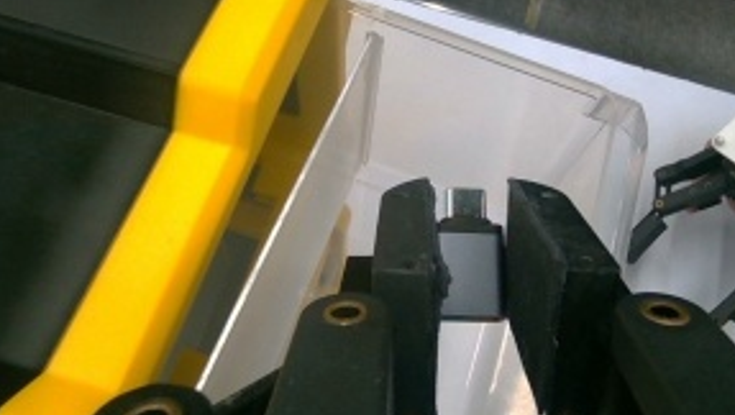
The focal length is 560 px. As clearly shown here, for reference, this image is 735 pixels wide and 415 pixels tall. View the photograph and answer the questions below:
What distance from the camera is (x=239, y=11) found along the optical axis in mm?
126

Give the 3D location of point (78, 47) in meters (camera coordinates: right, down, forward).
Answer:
(-0.059, -0.033, 0.120)

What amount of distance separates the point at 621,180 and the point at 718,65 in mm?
1410

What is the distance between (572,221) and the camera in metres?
0.09

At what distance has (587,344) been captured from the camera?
0.08 m

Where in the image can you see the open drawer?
(446, 131)

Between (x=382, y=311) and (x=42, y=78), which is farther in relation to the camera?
(x=42, y=78)

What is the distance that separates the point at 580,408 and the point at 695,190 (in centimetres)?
34.7

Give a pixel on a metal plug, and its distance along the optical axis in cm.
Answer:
[472, 262], 9.8 cm

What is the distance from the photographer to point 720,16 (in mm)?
1328

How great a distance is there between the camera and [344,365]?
0.06 meters

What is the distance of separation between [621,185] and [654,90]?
0.42 metres

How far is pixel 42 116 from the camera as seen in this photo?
0.12 meters

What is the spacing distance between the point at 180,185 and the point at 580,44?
1.34 metres

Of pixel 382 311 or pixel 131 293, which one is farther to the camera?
pixel 131 293

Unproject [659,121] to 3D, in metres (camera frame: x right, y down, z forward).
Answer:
(0.269, -0.079, 0.492)

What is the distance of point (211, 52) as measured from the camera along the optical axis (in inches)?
4.75

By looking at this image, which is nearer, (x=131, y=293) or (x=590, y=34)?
(x=131, y=293)

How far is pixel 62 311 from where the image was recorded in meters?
0.10
